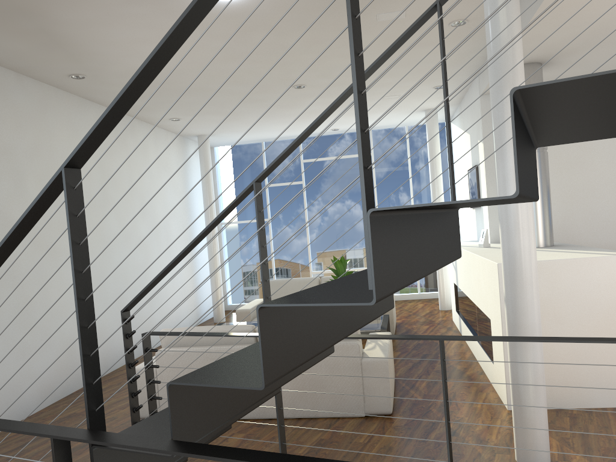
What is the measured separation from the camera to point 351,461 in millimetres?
2557

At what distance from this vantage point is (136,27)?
3170 millimetres

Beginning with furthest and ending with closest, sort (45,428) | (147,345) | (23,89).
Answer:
(23,89)
(147,345)
(45,428)

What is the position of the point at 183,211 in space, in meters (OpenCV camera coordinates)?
(-1.54, -0.42, 6.62)

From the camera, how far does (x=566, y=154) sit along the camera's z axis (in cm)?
461

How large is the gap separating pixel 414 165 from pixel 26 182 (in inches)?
199

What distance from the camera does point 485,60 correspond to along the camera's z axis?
14.7ft

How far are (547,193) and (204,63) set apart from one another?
271cm

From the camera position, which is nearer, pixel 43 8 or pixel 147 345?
pixel 147 345

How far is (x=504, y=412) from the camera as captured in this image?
9.91 feet

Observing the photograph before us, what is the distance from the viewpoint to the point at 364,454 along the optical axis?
2.63m

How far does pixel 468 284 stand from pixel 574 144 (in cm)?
158

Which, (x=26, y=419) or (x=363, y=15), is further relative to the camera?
(x=26, y=419)

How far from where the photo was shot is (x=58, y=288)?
408 cm

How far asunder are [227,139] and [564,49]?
457cm

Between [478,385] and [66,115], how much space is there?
3.77 meters

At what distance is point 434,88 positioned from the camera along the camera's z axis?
5.26 metres

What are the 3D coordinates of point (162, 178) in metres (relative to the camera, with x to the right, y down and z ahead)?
(-1.66, -0.75, 6.09)

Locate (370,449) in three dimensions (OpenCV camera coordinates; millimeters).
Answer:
(313, 1027, 2682)

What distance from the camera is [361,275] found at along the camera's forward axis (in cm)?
144

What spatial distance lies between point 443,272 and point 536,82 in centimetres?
290

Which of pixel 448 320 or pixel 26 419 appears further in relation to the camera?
pixel 448 320

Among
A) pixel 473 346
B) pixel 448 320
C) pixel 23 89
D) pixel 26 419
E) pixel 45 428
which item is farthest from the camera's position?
pixel 448 320
